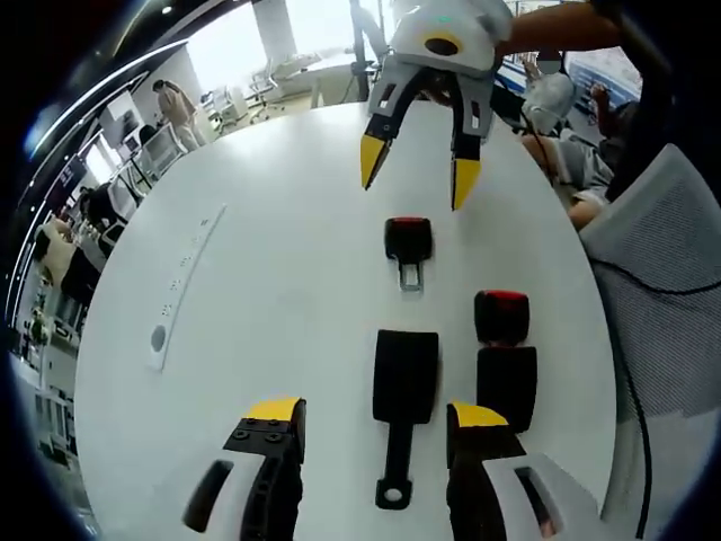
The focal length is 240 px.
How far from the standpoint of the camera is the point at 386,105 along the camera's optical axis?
0.527ft

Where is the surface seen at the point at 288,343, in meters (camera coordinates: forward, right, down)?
(0.217, -0.079, 0.052)

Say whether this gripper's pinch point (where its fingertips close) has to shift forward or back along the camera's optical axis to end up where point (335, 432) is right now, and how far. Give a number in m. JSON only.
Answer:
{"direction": "forward", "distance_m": 0.060}

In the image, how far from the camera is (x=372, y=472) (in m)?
0.16

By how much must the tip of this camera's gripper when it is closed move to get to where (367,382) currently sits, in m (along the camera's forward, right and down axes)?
(0.079, -0.006, 0.022)

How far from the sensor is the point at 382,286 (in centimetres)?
23.7

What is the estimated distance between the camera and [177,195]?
41.4 cm

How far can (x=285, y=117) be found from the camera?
530mm

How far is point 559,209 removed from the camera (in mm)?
271

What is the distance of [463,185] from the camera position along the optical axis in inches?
6.89

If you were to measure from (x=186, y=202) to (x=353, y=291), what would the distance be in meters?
0.46

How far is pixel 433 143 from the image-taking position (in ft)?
1.19

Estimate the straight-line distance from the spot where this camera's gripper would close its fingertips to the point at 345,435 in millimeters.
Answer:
90

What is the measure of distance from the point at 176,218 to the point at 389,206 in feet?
1.44

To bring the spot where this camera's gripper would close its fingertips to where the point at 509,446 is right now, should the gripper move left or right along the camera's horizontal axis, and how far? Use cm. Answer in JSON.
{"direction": "right", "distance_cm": 4.4}

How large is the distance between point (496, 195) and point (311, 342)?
1.008 ft

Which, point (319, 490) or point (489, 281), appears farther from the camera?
point (489, 281)

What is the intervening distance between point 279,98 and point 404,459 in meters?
4.32

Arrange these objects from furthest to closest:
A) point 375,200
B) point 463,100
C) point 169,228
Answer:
1. point 169,228
2. point 375,200
3. point 463,100

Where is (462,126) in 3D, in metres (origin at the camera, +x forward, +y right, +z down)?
(0.154, 0.076, -0.135)

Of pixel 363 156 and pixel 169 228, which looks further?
pixel 169 228

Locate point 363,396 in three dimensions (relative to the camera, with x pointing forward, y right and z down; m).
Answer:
(0.190, -0.006, 0.091)

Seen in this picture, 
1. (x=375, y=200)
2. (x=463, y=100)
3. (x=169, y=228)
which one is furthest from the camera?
(x=169, y=228)

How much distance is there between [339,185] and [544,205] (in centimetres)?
31.4

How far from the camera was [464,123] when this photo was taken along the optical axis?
15.2cm

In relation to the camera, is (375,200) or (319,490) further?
(375,200)

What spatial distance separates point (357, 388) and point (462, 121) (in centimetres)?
24.5
